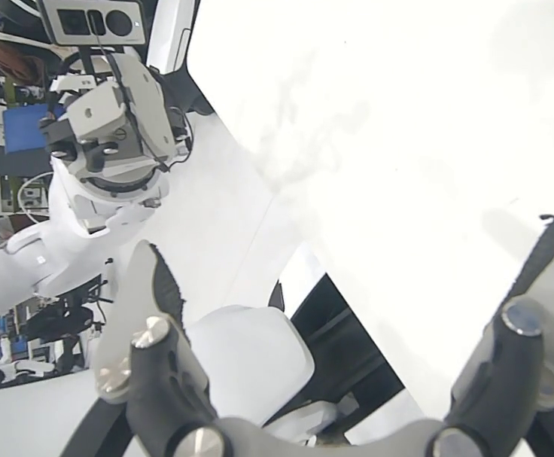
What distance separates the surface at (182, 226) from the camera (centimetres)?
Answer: 241.7 centimetres
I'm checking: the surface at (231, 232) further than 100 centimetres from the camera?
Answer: Yes
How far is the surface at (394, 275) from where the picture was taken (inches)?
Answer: 11.7 inches
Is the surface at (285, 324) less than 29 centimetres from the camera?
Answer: No
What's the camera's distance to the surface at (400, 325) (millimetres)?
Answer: 294 millimetres
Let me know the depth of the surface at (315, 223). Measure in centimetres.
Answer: 39.0 centimetres
